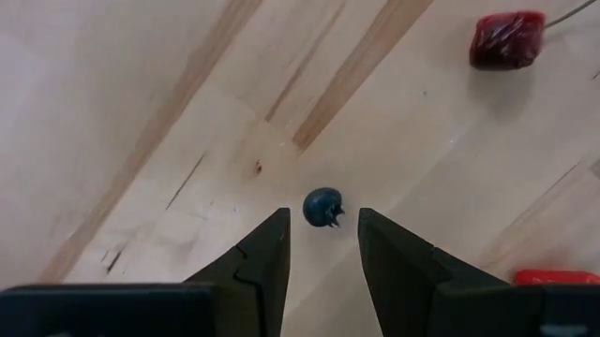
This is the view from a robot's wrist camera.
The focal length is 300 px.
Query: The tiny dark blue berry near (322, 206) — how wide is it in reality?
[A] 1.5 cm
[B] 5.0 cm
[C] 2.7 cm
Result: A
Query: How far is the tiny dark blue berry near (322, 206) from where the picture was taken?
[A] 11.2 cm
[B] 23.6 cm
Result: A
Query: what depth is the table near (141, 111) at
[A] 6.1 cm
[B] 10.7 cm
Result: B
